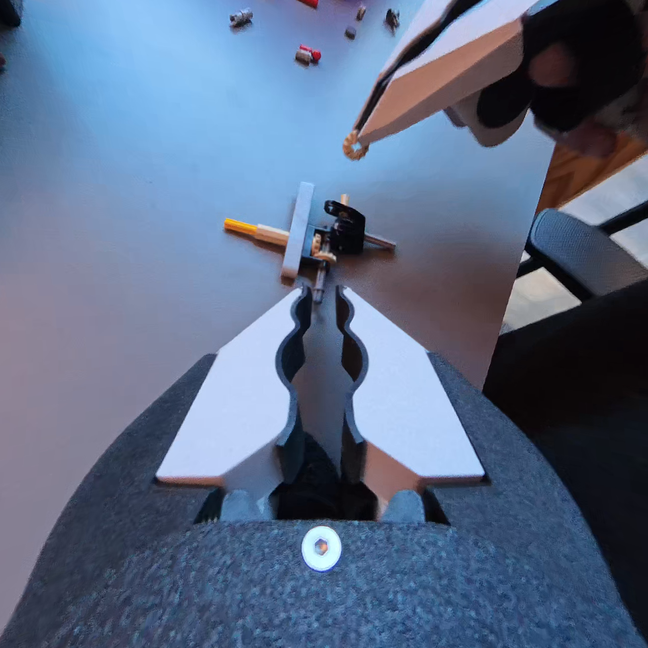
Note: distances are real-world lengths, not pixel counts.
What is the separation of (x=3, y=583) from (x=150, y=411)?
0.086m

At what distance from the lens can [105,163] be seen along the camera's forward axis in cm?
14.9

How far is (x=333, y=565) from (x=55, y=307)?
0.138m

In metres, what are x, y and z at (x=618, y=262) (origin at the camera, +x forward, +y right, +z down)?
(0.339, 0.313, -0.065)

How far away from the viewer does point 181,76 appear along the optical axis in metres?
0.177

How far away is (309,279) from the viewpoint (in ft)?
0.548

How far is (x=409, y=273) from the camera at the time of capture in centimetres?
19.0

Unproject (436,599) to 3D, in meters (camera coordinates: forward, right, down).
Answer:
(0.044, 0.016, 0.038)

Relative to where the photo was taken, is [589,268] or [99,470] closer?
[99,470]

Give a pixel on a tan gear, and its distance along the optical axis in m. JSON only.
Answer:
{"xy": [355, 148], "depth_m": 0.155}

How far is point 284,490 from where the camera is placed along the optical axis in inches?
5.10

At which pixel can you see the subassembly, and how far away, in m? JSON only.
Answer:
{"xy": [308, 232], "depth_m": 0.169}

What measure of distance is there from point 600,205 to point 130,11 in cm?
228.0

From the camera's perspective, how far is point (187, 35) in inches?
7.34

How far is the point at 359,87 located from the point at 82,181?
184 millimetres

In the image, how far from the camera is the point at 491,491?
0.200ft

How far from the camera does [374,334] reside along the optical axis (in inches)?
4.11

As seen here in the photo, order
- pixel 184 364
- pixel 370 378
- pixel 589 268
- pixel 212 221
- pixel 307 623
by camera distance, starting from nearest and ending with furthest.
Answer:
pixel 307 623 → pixel 370 378 → pixel 184 364 → pixel 212 221 → pixel 589 268

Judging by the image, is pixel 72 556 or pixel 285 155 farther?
pixel 285 155
